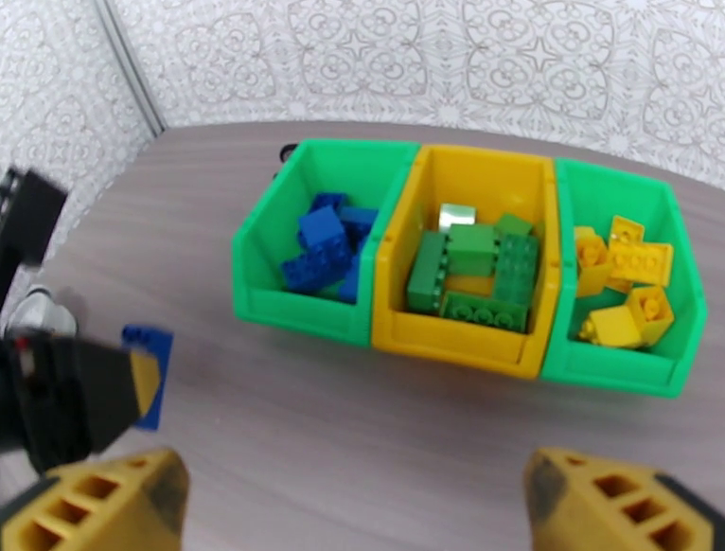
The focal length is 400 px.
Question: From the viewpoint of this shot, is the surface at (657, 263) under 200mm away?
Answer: No

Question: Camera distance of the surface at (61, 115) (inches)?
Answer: Approx. 20.1in

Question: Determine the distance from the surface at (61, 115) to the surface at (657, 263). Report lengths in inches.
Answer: Approx. 34.7in

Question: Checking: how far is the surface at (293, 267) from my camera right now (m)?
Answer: Approx. 0.350m

